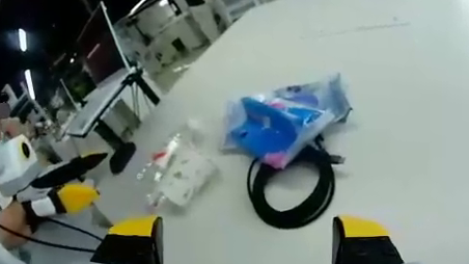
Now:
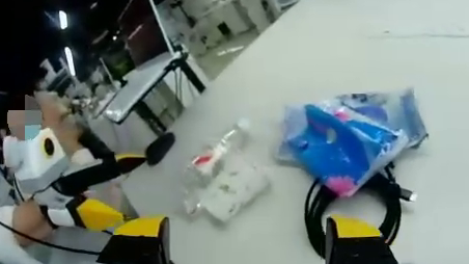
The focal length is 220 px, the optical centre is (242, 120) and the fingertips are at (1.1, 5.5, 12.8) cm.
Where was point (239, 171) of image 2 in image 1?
[189, 159]
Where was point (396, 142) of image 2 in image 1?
[321, 117]
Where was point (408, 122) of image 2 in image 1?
[334, 101]
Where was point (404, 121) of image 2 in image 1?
[331, 101]
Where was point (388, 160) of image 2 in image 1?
[315, 133]
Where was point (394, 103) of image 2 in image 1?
[324, 88]
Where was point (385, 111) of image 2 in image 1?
[316, 97]
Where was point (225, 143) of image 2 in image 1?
[177, 140]
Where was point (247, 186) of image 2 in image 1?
[197, 171]
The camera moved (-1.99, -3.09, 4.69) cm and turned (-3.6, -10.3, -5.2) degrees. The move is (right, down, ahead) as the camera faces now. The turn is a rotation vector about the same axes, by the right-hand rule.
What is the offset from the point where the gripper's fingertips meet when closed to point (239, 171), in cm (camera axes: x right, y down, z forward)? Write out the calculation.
In image 1: (189, 159)
Lens distortion: small
Without the rotation = (189, 159) rotated by (3.6, 10.3, 5.2) degrees = (227, 141)
Shift in y = 141 - 171 = -30 px
Pixels from centre = 141 - 120 = 21 px
Depth = (focal length * move down - pixels from centre * move ahead) / shift = (220 * (-3.09) - 21 * 4.69) / (-30) = (-679.8 - 98.49) / (-30) = -778.29 / (-30) = 25.9 cm
Right of the camera = (x - centre x) * depth / focal length = (239 - 242) * 25.9 / 220 = -0.4 cm
Down from the camera = (y - centre y) * depth / focal length = (171 - 120) * 25.9 / 220 = 6.0 cm
From the fingertips = (right, down, depth) - fingertips = (-0.4, 6.0, 25.9) - (1.1, 5.5, 12.8) = (-1.5, 0.5, 13.1) cm
Would the fingertips close on that exact spot? no
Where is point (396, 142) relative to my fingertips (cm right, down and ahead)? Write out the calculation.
In image 1: (321, 117)
Lens distortion: too large to triangulate
Depth by eye ≈ 18.7 cm
Right of the camera ≈ 16.1 cm
Down from the camera ≈ 2.3 cm
From the fingertips = (right, down, depth) - fingertips = (16.1, 2.3, 18.7) - (1.1, 5.5, 12.8) = (15.0, -3.2, 5.9) cm
Would the fingertips close on that exact spot? no
